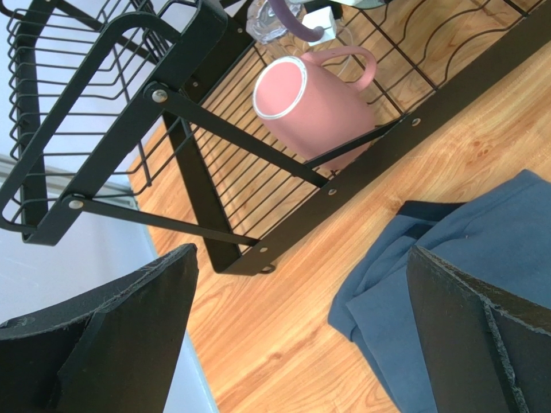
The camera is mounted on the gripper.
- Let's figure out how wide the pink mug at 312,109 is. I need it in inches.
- Roughly 3.3 in.
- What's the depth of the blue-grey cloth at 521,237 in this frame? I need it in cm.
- About 26.8 cm from the camera.
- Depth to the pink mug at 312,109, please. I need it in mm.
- 309 mm, roughly.
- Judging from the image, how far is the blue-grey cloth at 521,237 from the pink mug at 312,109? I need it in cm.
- Just about 18.6 cm.
